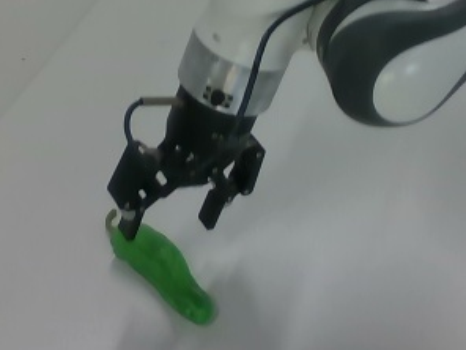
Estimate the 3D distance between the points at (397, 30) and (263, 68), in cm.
12.3
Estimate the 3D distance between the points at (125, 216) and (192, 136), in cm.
11.1
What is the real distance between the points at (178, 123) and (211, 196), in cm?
13.0
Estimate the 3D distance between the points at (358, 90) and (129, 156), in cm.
22.5
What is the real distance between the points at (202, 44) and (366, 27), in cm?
14.0
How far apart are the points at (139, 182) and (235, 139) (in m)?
0.09
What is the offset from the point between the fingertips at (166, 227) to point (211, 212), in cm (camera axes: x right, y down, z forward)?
4.4, -1.4, 1.1
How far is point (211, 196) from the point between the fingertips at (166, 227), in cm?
5.4
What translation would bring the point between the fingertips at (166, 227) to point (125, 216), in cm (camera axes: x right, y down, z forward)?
-3.6, -1.8, -4.7
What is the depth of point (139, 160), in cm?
83.2
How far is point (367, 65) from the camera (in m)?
0.71
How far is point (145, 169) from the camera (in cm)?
83.8
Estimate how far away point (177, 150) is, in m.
0.85
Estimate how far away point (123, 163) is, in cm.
85.0
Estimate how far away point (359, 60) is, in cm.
71.4
